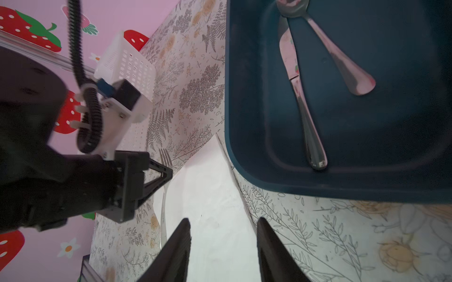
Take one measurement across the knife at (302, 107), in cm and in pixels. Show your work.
Real span: about 17.8 cm
Edge pixels: (278, 24), (320, 170)
Span in pixels = sqrt((320 - 278)^2 + (170 - 24)^2) = 152 px
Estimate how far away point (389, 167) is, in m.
0.121
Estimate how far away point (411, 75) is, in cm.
12.2
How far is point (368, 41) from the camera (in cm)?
14.4
